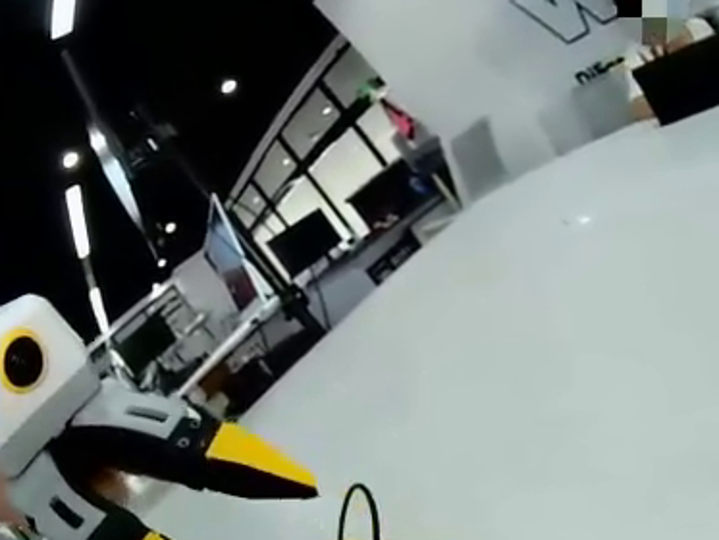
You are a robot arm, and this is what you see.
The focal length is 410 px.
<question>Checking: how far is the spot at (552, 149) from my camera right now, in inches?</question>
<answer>84.2 inches</answer>
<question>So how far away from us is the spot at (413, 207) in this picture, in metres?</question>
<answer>2.361 metres</answer>
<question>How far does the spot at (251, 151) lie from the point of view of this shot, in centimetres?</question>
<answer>396.9 centimetres</answer>
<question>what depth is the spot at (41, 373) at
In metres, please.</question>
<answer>0.140 metres</answer>
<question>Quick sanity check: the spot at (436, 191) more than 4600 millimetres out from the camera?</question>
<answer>no</answer>
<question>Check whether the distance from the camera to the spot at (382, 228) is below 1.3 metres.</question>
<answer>no</answer>
